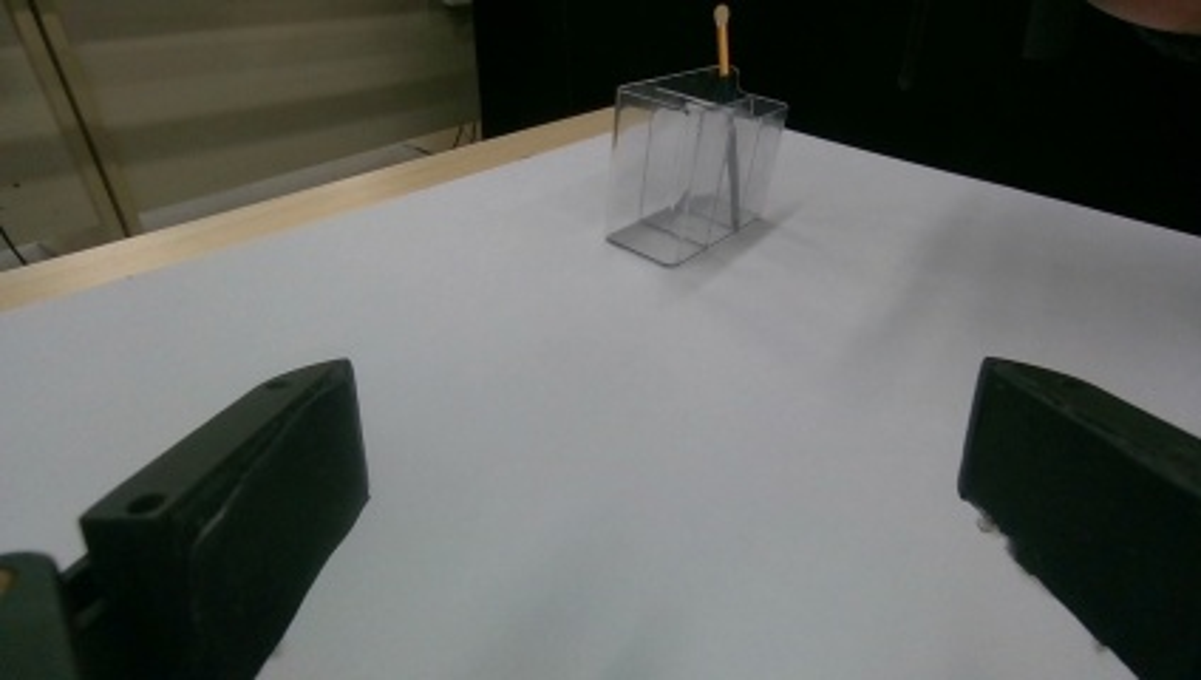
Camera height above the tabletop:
19cm
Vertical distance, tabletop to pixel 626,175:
5cm
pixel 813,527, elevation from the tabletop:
0cm
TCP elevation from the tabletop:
12cm
